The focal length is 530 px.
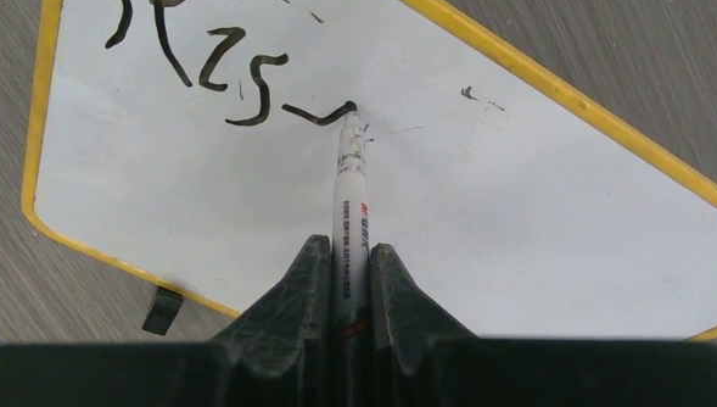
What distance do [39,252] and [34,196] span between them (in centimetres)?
4.4

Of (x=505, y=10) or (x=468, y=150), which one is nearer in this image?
(x=468, y=150)

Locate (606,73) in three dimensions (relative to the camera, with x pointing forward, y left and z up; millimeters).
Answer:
(379, -182, 95)

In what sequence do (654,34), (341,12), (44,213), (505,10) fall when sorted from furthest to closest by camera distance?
(654,34)
(505,10)
(44,213)
(341,12)

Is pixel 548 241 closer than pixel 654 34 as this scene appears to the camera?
Yes

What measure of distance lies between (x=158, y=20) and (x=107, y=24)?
0.066 ft

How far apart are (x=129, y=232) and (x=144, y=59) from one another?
0.111m

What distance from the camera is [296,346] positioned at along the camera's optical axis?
0.077 metres

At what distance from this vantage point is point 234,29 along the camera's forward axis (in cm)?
16.5

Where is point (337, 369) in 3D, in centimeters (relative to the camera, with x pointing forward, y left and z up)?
(11.0, 0.4, -3.4)

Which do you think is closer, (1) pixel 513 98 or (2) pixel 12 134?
(1) pixel 513 98

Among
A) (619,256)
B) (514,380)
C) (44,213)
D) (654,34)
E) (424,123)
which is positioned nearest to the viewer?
(514,380)

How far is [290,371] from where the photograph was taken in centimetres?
6.2

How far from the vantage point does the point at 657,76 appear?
1.286 feet

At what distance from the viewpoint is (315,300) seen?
0.101m

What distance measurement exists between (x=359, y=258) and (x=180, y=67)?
0.099 meters

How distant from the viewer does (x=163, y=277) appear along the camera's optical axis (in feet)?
0.944

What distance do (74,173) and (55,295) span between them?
93 millimetres

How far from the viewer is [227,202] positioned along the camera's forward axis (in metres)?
0.231

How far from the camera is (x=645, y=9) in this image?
38.3 centimetres

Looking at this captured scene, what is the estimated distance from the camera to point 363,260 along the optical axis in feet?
0.432

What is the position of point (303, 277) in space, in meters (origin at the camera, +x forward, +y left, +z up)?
(0.114, 0.012, -0.016)

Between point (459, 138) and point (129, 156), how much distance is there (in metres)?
0.138
